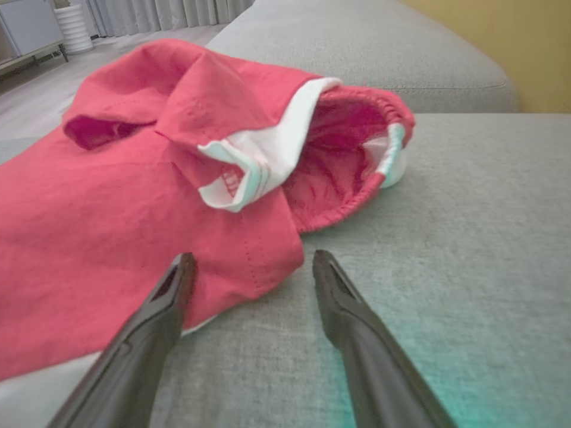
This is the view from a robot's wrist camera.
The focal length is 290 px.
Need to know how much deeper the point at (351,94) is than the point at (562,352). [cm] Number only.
4.9

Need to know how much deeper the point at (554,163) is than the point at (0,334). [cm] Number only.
11.5

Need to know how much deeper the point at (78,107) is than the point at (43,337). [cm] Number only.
5.4

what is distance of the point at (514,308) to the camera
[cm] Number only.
10.6

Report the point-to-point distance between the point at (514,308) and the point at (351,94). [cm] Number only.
10.7

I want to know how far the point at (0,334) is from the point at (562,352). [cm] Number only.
17.1

